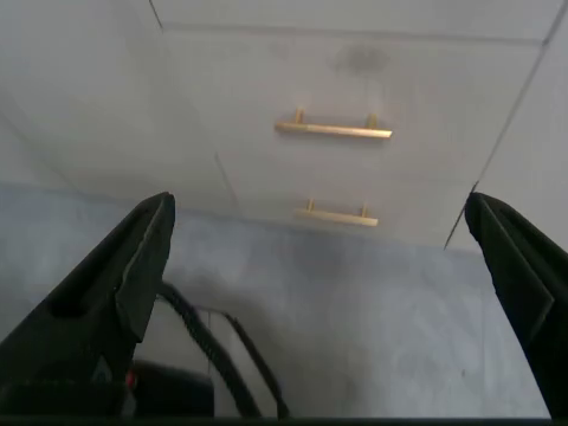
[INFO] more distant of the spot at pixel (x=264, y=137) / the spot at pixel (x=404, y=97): spot at pixel (x=264, y=137)
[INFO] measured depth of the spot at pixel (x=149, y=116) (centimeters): 56.4
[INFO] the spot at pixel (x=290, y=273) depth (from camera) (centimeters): 83.1
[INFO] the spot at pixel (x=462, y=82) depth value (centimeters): 39.7
